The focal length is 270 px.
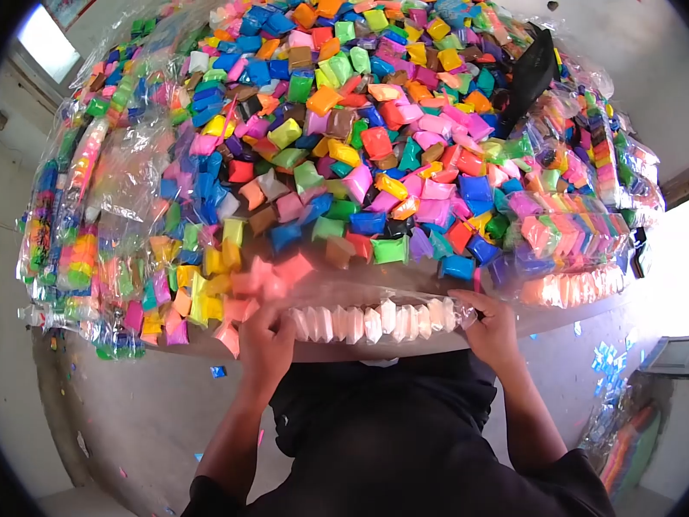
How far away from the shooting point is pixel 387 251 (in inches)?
16.98

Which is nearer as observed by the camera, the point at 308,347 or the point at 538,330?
the point at 308,347

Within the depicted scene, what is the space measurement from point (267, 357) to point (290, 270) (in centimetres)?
15.9

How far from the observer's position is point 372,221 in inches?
16.96

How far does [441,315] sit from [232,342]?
1.173 ft

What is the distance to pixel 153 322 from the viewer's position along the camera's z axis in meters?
0.432

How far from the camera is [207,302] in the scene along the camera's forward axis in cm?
42.0

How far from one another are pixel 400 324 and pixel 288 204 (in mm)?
283

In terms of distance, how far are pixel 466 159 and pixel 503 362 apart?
13.83 inches

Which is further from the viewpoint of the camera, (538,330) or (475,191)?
(538,330)

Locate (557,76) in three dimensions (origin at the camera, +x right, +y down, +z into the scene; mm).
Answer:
(561, -489, 399)

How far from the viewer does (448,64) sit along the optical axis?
0.400 metres

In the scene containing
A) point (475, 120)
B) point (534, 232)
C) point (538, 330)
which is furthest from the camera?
point (538, 330)

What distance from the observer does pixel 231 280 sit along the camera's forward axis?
442mm

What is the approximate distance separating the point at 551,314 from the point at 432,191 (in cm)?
103.2

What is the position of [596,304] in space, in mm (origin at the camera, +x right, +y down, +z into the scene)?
(1387, 261, 944)

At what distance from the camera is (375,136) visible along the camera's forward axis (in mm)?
425

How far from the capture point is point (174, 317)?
439 millimetres

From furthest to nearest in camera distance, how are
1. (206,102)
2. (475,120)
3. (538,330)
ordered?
(538,330), (475,120), (206,102)

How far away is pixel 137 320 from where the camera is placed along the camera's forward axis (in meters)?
0.421

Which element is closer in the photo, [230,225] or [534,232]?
[534,232]

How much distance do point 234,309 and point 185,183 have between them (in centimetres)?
27.1

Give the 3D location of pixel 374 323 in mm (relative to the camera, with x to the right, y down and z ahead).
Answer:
(43, 96, 380)
